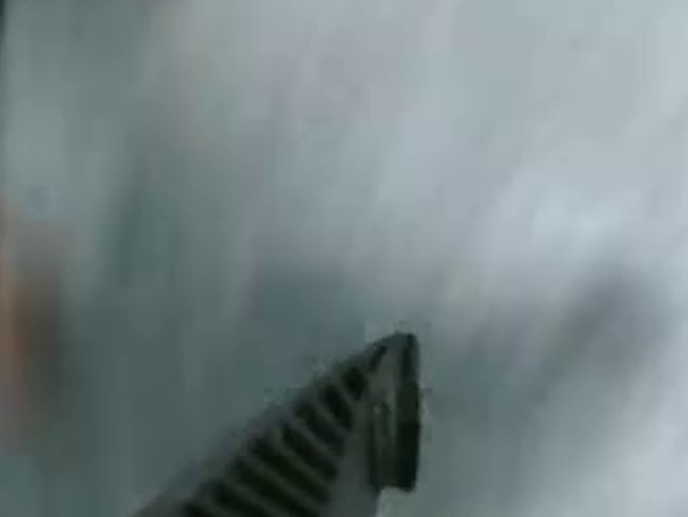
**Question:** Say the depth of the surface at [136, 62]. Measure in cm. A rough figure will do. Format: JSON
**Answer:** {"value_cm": 19}

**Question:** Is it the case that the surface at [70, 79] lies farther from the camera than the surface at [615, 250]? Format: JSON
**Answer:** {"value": true}

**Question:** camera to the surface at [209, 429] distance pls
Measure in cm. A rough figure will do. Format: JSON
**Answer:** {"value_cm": 18}

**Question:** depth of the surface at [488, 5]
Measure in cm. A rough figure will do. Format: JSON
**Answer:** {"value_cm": 17}

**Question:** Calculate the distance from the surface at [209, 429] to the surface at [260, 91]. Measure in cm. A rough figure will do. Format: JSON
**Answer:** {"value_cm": 6}

